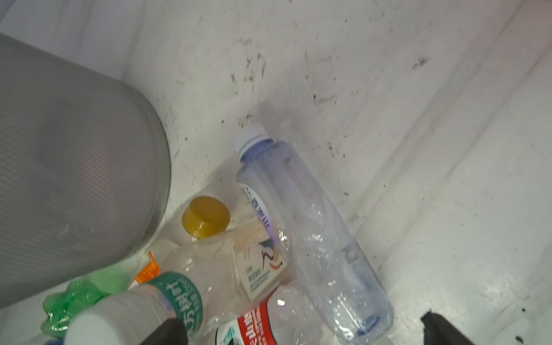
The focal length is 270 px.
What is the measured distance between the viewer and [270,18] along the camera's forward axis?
0.873 feet

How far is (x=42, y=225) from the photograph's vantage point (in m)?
0.217

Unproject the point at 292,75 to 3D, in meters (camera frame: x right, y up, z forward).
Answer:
(0.017, 0.087, 0.257)

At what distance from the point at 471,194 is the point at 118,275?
14.92 inches

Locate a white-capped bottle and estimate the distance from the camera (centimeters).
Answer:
(109, 342), 11.9 centimeters

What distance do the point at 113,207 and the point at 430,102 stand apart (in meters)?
0.293

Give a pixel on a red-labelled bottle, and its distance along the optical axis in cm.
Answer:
(266, 342), 20.3 cm

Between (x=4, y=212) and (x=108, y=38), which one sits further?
(x=108, y=38)

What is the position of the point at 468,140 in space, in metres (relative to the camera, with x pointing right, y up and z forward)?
(0.150, 0.024, 0.195)

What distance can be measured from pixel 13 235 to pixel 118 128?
0.111m

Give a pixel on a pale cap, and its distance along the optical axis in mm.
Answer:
[252, 139], 231 mm

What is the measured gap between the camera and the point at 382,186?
22.2 cm

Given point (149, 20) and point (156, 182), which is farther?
point (149, 20)

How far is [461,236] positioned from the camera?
0.646 feet

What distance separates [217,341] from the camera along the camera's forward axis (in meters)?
0.231

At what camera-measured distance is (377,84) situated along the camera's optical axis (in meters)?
0.224

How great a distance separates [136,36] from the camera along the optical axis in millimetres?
339

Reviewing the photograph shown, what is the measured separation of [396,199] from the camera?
217mm

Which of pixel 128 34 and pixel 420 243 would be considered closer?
pixel 420 243

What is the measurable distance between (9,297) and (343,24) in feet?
1.124
